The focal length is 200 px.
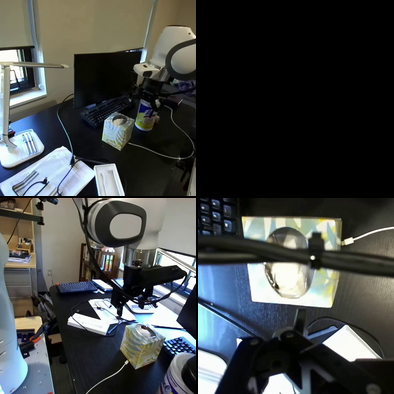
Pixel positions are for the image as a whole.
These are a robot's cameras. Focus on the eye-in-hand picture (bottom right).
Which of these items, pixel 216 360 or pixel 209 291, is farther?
pixel 216 360

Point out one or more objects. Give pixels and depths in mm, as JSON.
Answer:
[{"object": "white box", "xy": [348, 342], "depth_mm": 405}]

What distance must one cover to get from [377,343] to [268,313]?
24.4 cm

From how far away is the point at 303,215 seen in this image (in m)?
0.354

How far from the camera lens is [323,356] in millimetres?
89

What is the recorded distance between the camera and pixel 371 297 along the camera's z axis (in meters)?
0.375

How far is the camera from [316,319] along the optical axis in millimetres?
425

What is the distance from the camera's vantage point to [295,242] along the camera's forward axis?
248mm

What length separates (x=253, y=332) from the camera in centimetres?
48.5

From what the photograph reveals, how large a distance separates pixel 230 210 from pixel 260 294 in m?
0.171

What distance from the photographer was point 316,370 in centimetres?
8.7

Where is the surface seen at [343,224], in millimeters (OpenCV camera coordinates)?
(83, -124, 341)

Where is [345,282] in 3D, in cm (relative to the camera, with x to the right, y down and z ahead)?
(9.6, -2.7, 37.7)

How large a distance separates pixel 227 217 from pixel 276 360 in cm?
31.9

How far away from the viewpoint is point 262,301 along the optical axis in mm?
286

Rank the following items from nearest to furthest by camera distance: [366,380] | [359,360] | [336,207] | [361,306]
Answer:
[366,380] → [359,360] → [336,207] → [361,306]

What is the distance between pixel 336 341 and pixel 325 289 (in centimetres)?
20.3

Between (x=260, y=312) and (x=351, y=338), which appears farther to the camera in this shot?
(x=260, y=312)
